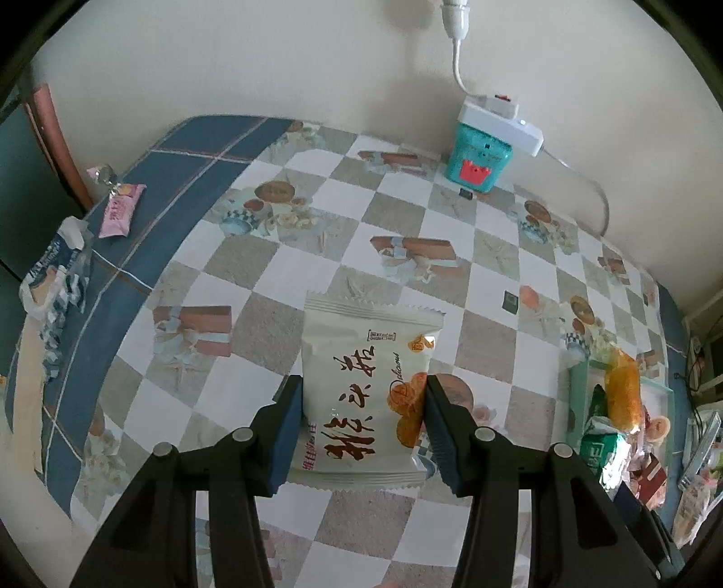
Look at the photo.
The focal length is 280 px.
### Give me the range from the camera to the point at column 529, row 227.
About 13.1 inches.

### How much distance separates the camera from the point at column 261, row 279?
About 9.9 inches.

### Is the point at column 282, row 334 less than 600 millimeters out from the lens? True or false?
True.

